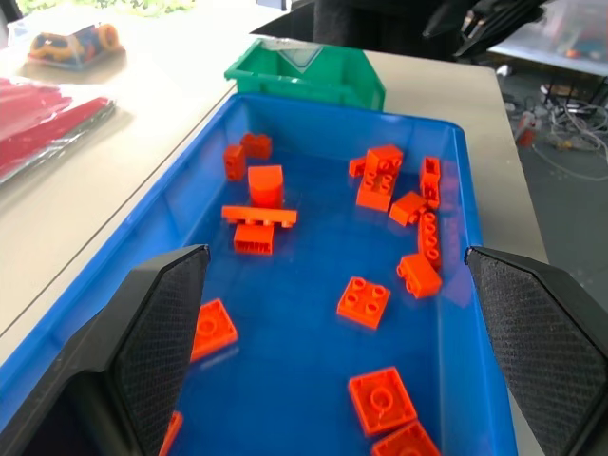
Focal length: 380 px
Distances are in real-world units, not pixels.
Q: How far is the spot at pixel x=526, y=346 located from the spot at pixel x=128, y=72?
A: 24.9 in
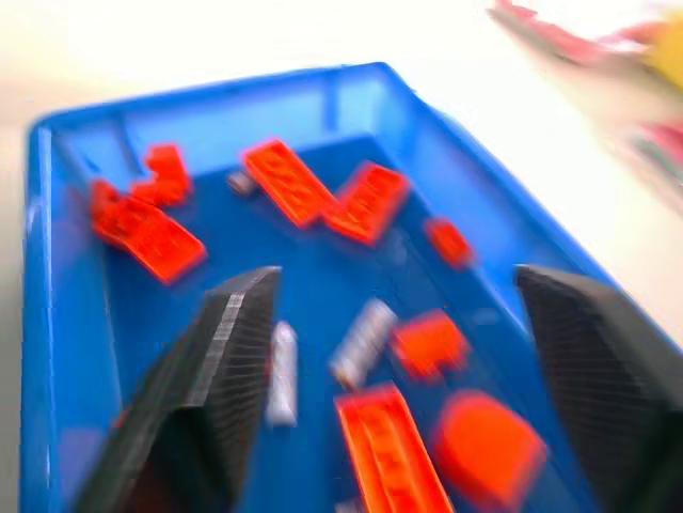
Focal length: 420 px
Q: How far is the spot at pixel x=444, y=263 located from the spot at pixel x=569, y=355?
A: 6.3 in
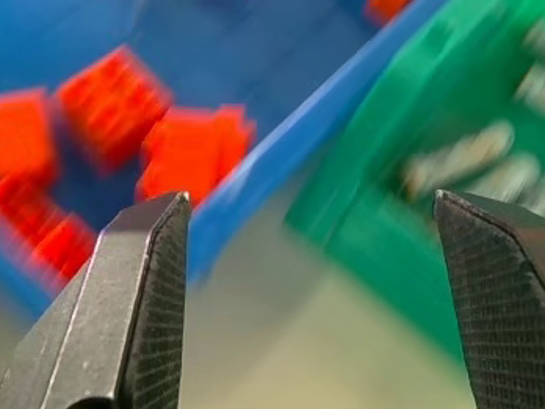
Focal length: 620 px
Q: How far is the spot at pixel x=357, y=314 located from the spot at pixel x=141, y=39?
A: 5.8 in
